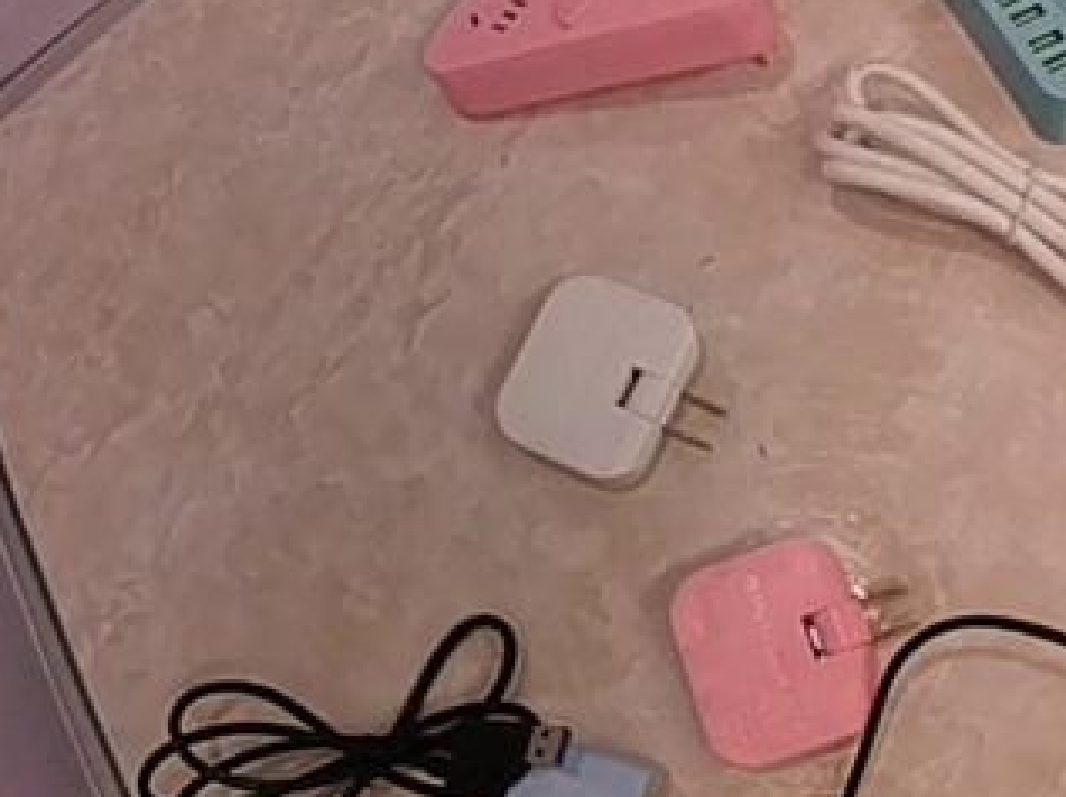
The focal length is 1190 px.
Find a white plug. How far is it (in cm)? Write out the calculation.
Location: (606, 361)
Endpoints: (572, 472), (653, 298)
Span in pixels = √((653 - 572)² + (472 - 298)²) = 192 px
Real span ≈ 6.5 cm
Depth = focal length × real span / span in pixels = 1190 × 6.5 / 192 = 40.3 cm
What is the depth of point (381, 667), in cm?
41.0
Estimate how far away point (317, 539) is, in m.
0.43
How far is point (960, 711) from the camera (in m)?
0.35
